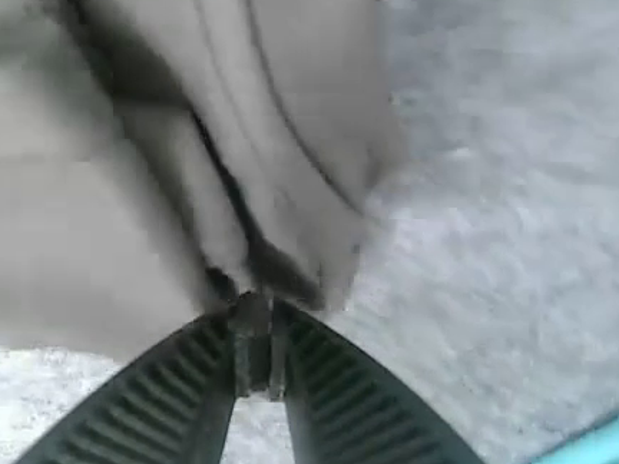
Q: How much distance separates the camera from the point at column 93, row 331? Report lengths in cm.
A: ~15.5 cm
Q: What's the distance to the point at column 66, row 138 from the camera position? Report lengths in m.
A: ~0.127 m
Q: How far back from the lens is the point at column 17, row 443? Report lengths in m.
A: ~0.196 m
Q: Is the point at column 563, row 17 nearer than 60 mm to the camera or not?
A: no
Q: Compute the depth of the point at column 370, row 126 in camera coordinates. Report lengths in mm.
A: ~126 mm
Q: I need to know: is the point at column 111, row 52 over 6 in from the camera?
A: no
